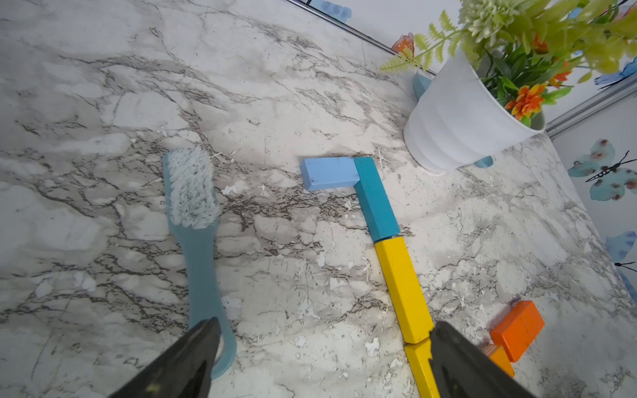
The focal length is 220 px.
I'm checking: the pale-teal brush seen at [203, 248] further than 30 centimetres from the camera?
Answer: no
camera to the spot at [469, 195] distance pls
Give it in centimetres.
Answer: It's roughly 34.5 centimetres from the lens.
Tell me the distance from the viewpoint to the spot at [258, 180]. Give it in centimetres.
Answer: Looks like 21.6 centimetres.
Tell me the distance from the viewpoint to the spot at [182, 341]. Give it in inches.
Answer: The spot at [182, 341] sits about 3.0 inches away.
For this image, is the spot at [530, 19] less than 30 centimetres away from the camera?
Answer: yes
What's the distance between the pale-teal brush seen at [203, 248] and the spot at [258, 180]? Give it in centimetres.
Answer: 7.6 centimetres or so.
